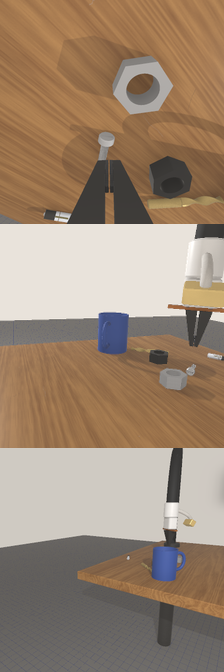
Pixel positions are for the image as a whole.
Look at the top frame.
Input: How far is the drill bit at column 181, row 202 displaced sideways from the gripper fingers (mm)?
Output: Right by 89 millimeters
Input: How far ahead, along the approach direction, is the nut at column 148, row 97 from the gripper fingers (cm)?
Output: 5.2 centimeters
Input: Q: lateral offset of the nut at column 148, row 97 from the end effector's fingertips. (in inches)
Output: Right by 1.3 inches
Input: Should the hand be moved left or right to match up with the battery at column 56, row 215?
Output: Left
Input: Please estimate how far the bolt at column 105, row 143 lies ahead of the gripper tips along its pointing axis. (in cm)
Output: 4.8 centimeters
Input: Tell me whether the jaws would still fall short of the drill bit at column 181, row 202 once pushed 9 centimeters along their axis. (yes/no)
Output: No
